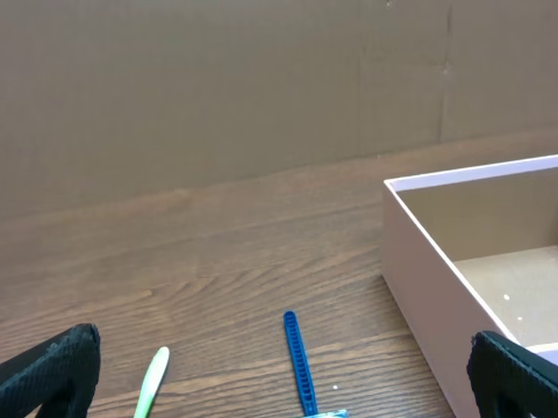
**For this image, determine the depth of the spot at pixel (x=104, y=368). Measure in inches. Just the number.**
12.2

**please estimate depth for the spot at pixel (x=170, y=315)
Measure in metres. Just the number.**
0.357

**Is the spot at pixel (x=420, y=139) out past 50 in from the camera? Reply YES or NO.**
NO

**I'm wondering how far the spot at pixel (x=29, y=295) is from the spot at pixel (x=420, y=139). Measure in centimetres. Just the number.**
60.0

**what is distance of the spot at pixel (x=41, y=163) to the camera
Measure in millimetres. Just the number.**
556

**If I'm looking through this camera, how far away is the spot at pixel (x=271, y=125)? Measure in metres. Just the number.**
0.586

